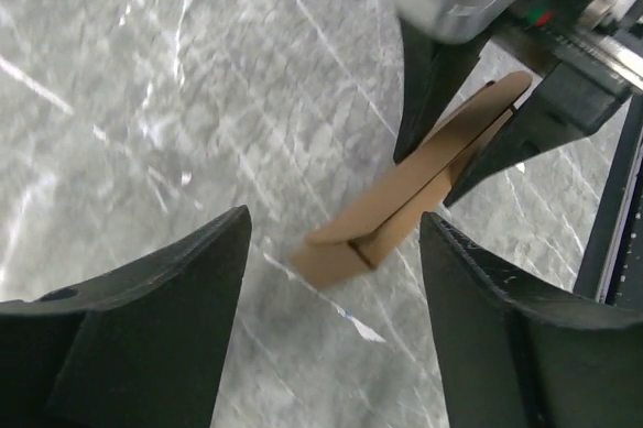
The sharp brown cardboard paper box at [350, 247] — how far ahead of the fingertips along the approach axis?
0.8 cm
